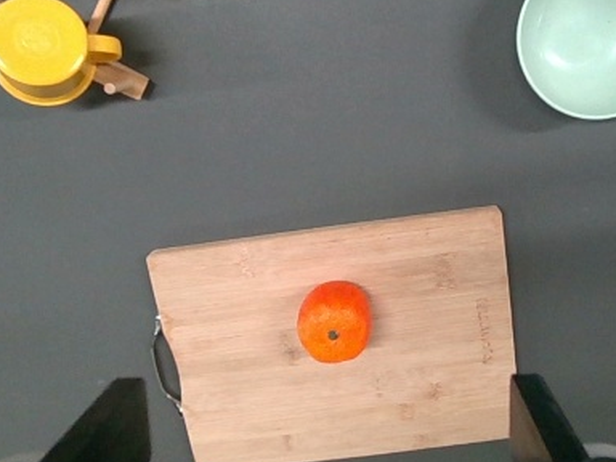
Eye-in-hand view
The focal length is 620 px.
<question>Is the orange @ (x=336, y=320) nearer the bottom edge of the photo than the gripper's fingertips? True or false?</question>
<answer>false</answer>
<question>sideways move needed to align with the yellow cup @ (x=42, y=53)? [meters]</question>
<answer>left by 0.225</answer>
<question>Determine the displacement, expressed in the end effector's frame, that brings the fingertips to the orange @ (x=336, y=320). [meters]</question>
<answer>left by 0.020; down by 0.088; forward by 0.359</answer>
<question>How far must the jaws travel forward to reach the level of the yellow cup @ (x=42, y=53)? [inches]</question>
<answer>11.4</answer>
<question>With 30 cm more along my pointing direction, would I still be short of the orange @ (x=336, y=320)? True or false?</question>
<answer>true</answer>
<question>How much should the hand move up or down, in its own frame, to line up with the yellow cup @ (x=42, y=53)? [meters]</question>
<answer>up by 0.129</answer>
